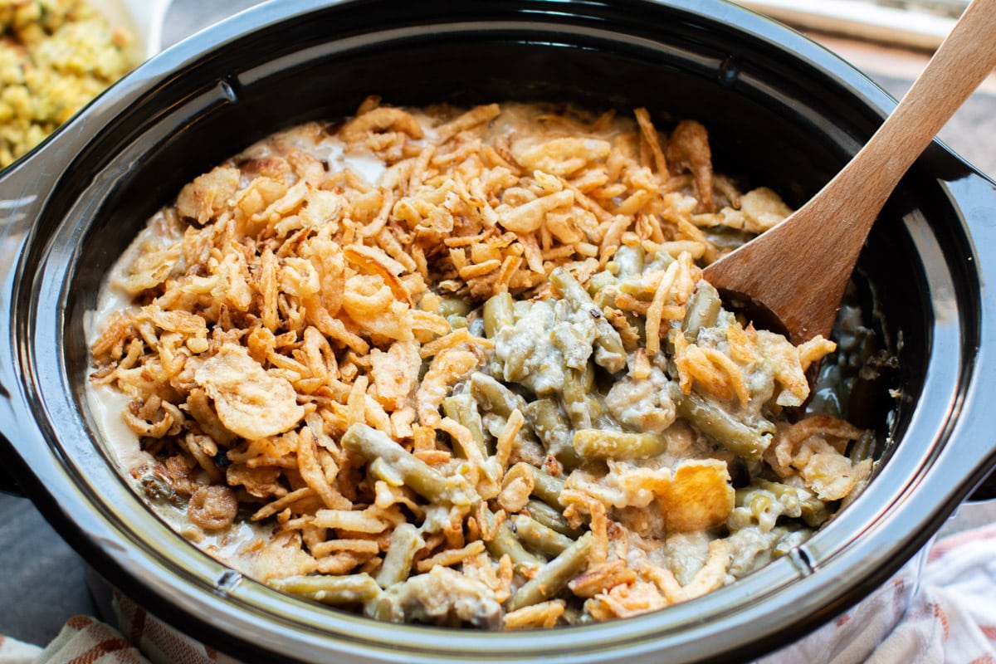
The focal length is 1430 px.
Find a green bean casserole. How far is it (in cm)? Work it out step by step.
Location: (465, 366)
Opposite edges: (95, 324), (871, 438)
Apparent size = √((871 − 95)² + (438 − 324)²) = 784 px
Actual size ≈ 25.0 cm
Distance = focal length × actual size ÷ apparent size = 1430 × 25.0 ÷ 784 = 45.6 cm
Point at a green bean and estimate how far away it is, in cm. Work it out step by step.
Location: (408, 467)
Opposite edges: (345, 431), (474, 503)
Apparent size = √((474 − 345)² + (503 − 431)²) = 148 px
Actual size ≈ 4.4 cm
Distance = focal length × actual size ÷ apparent size = 1430 × 4.4 ÷ 148 = 42.5 cm
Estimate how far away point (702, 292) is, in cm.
47.1
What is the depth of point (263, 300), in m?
0.460
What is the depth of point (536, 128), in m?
0.544
